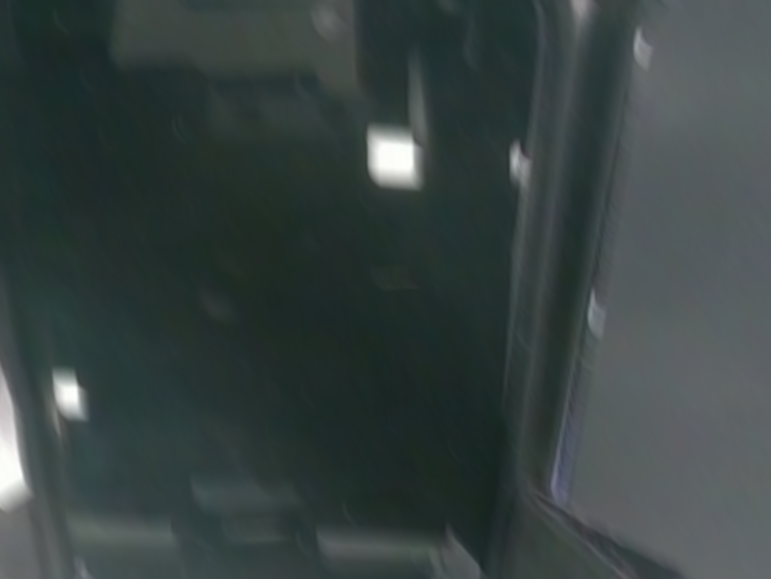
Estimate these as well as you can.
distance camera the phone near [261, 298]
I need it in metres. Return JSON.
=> {"answer_m": 0.117}
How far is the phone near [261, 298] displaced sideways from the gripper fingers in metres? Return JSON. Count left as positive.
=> {"left_m": 0.002}
